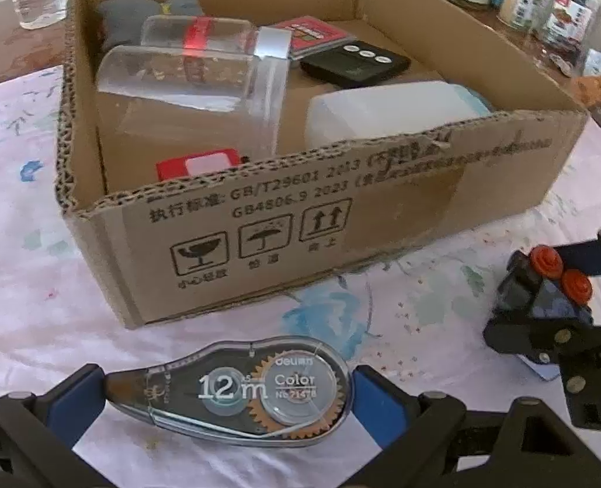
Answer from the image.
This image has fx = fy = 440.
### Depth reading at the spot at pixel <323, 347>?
14.7 cm

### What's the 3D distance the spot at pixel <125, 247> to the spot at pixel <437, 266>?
14.9 cm

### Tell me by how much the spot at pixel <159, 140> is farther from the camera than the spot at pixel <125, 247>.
8.8 cm

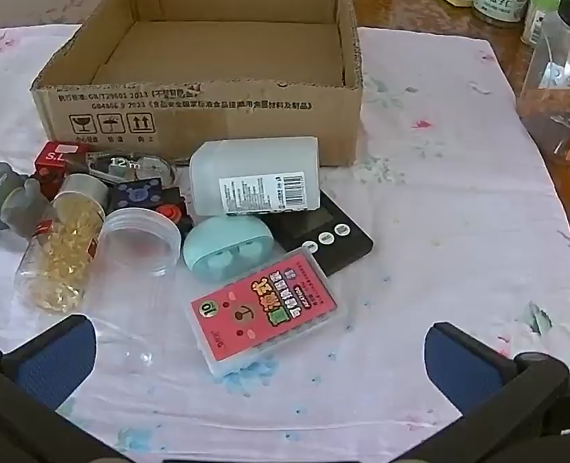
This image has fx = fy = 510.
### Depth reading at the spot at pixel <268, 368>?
29.2 cm

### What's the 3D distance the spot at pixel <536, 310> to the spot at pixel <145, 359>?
25.8 cm

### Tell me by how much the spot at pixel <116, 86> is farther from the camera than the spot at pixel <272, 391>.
6.0 cm

